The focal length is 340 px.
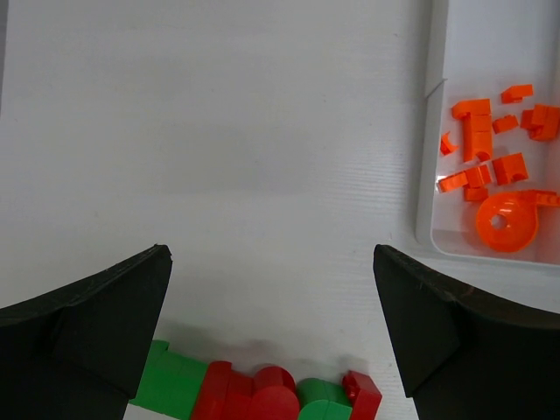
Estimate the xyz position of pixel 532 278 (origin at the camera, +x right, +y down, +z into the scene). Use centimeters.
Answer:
(21.0, 5.4, 28.5)

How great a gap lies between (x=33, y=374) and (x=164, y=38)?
31.5 cm

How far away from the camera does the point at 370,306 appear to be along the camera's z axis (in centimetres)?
29.3

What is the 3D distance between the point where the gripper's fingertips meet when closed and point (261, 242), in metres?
0.151

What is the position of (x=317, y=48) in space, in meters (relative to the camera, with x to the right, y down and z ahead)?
(0.031, -0.148, 0.302)

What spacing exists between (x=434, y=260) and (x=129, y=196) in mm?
275

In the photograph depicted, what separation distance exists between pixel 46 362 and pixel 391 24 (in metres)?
0.335

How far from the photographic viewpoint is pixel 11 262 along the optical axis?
313 millimetres

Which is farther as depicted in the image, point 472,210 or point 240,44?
point 240,44

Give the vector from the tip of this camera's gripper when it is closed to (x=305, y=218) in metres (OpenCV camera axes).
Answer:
(0.026, -0.013, 0.149)

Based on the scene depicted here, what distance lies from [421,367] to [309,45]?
28.3 centimetres

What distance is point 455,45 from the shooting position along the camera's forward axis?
0.950ft

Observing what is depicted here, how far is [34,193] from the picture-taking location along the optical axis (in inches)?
12.37

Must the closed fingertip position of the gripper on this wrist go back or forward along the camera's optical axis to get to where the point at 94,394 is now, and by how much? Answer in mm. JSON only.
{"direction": "back", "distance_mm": 57}

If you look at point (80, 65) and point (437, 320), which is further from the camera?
point (80, 65)

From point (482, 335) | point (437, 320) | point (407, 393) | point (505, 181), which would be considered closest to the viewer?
point (482, 335)

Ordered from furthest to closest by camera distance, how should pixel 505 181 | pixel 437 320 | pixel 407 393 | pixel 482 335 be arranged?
1. pixel 505 181
2. pixel 407 393
3. pixel 437 320
4. pixel 482 335

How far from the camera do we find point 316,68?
302 millimetres

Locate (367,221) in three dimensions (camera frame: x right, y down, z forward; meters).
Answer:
(0.074, 0.006, 0.295)

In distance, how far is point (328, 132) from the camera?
29.9cm

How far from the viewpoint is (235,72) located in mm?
306

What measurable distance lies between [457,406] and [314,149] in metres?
0.243

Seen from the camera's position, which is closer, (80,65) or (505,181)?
(505,181)

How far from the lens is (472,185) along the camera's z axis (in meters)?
0.280

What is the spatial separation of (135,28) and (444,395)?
1.188 feet

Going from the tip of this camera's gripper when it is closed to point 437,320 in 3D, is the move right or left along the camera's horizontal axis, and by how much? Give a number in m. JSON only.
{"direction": "right", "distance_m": 0.046}

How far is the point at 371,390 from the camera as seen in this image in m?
0.264
